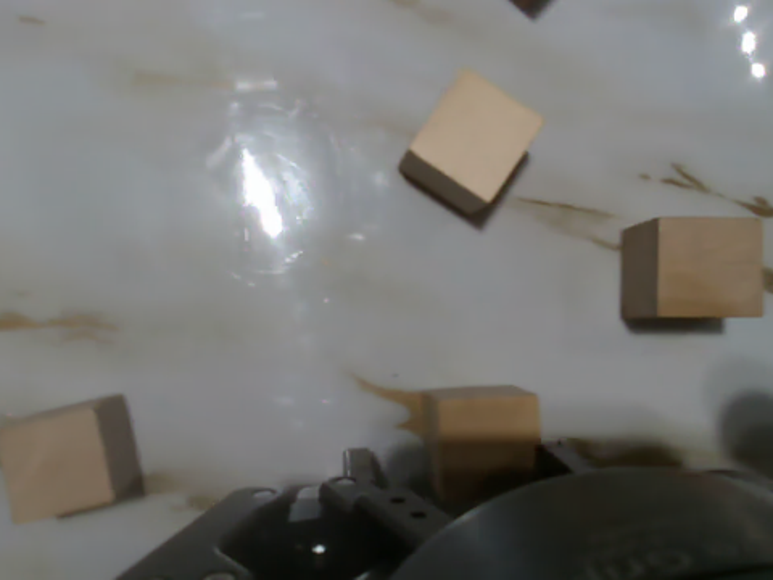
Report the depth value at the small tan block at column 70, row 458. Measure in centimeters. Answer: 21.1
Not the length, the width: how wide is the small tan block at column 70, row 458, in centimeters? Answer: 3.9
